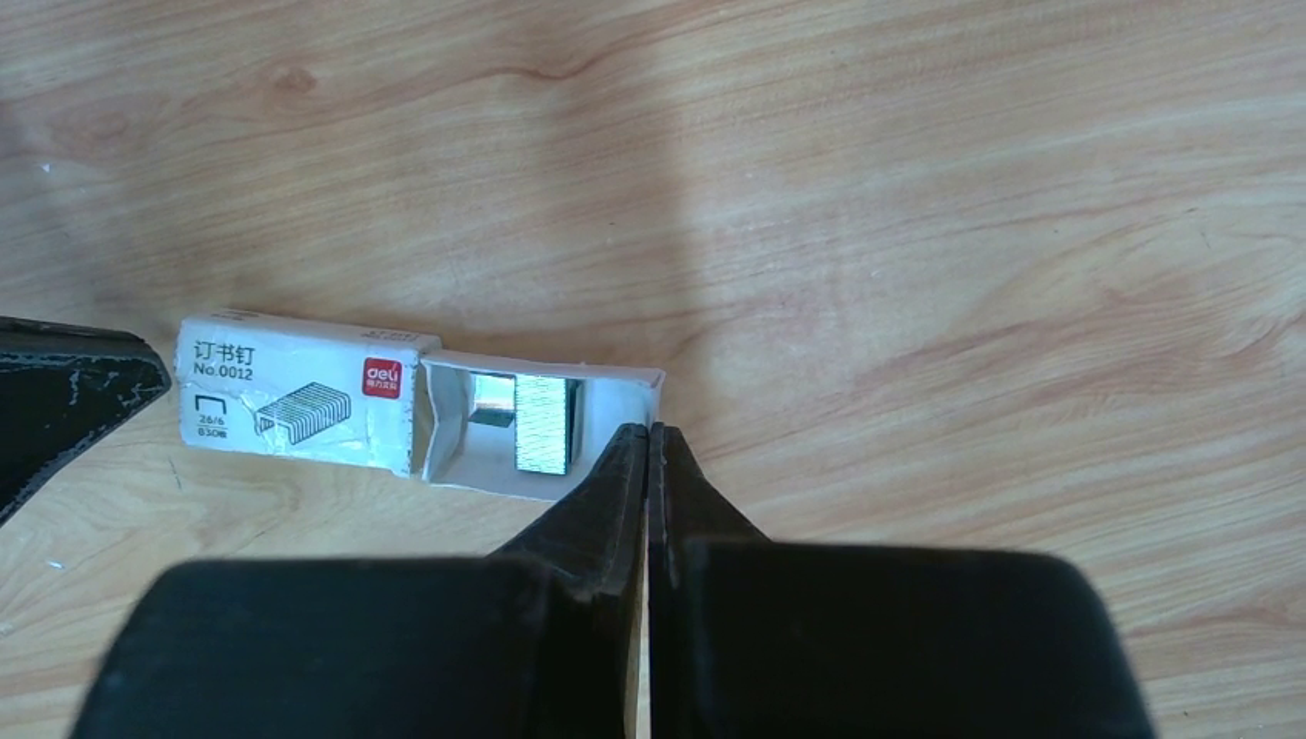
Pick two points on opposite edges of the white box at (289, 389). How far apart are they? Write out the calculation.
Real span ~ 5.6 cm
Endpoints: (176, 375), (428, 407)
Span in pixels = sqrt((428 - 176)**2 + (407 - 375)**2) = 254 px
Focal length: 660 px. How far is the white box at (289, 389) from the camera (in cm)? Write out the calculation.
Depth = focal length * real span / span in pixels = 660 * 5.6 / 254 = 14.6 cm
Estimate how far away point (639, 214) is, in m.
0.154
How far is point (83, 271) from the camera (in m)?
0.159
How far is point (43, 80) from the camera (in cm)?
14.9
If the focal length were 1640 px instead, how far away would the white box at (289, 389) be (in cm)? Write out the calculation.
Depth = focal length * real span / span in pixels = 1640 * 5.6 / 254 = 36.2 cm
